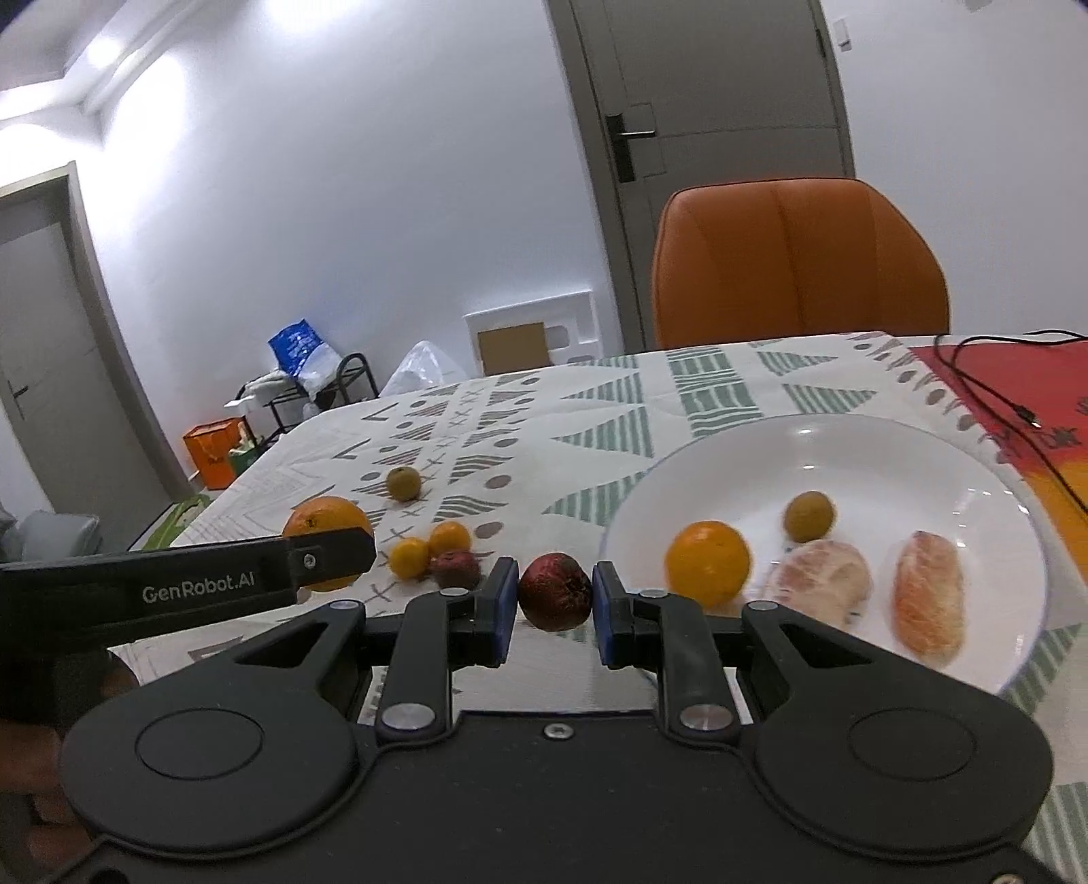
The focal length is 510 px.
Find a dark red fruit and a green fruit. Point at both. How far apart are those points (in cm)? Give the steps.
Dark red fruit: at (553, 590), depth ≈ 11.8 cm
Green fruit: at (810, 514), depth ≈ 22.2 cm
Difference in the image plane ≈ 12.2 cm
Depth difference = 22.2 - 11.8 = 10.4 cm
Distance = sqrt(difference in the image plane^2 + depth difference^2) = sqrt(12.2^2 + 10.4^2) = 16.0 cm
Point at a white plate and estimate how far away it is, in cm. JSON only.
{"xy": [893, 480], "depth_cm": 23.0}
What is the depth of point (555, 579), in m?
0.12
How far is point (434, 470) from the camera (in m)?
0.39
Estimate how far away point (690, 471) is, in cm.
26.4
